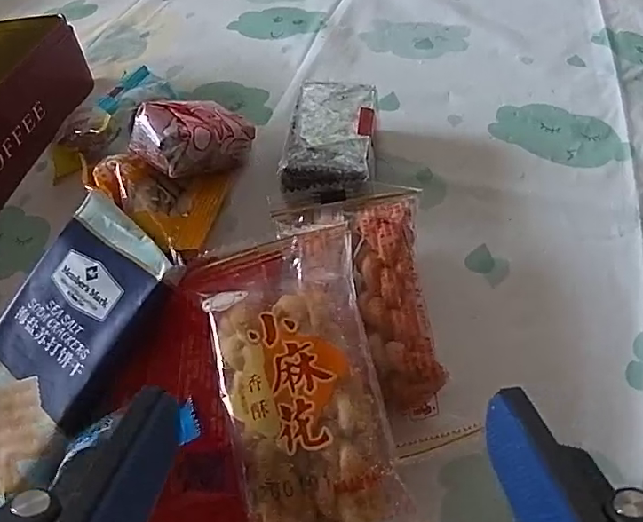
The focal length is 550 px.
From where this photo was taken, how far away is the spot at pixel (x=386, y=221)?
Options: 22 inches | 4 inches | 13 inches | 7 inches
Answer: 7 inches
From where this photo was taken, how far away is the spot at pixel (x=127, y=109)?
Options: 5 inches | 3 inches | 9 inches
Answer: 9 inches
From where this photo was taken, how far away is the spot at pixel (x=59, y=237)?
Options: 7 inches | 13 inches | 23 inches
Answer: 7 inches
